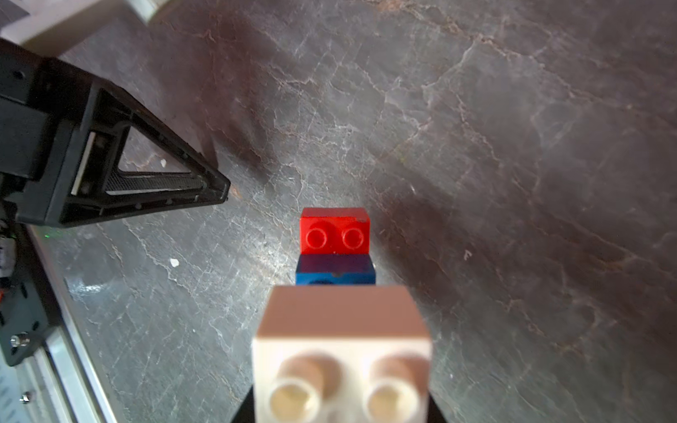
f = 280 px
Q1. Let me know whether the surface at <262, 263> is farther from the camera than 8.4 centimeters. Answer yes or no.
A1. yes

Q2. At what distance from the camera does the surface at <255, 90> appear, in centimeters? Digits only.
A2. 21.5

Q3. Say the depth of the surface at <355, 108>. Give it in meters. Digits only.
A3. 0.192

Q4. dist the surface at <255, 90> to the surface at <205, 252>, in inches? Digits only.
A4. 4.9

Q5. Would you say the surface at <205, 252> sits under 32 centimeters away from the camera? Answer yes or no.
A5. yes

